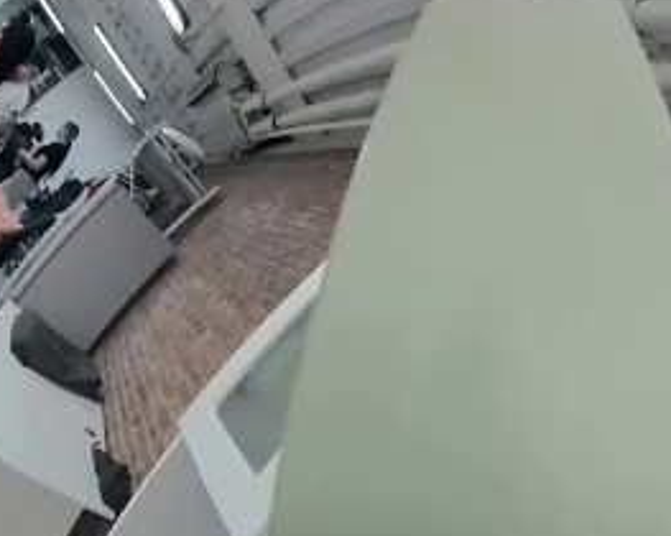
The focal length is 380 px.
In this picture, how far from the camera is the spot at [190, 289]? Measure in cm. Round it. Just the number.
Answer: 205
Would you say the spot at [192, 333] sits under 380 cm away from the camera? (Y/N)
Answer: Y.
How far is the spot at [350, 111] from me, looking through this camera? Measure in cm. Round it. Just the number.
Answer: 204
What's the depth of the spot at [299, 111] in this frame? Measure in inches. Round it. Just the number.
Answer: 101
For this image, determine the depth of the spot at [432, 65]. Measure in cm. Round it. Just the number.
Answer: 9
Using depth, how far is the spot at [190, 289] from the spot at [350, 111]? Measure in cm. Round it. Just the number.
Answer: 115
